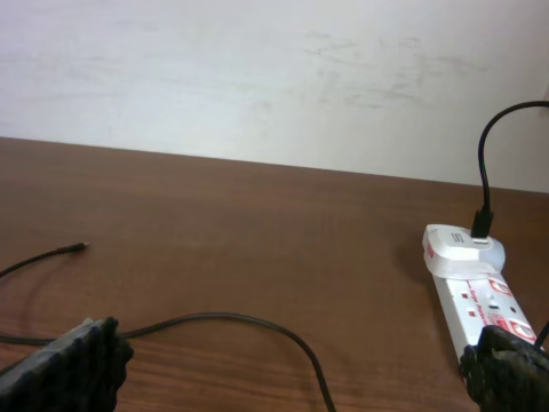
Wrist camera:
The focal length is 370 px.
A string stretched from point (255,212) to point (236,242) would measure 2.9 inches.
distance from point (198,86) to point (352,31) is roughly 9.9 inches
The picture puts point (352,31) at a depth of 20.7 inches.
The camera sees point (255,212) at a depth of 19.6 inches.
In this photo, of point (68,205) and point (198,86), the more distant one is point (198,86).
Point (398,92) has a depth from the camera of 21.8 inches.
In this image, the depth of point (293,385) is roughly 10.8 inches.
